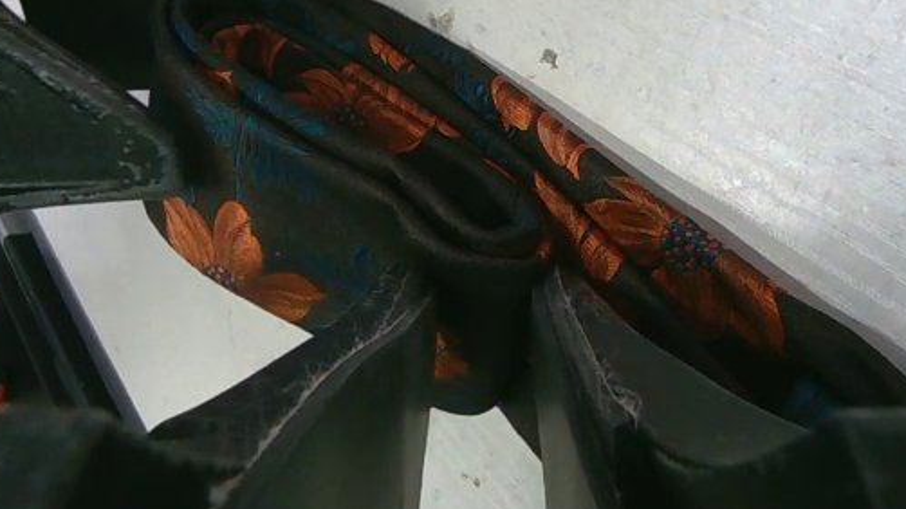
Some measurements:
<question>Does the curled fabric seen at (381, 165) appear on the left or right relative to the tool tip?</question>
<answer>left</answer>
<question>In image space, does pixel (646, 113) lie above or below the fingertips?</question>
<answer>above</answer>
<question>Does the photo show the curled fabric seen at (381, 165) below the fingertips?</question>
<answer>no</answer>
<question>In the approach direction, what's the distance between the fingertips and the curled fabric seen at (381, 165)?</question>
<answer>1.5 centimeters</answer>
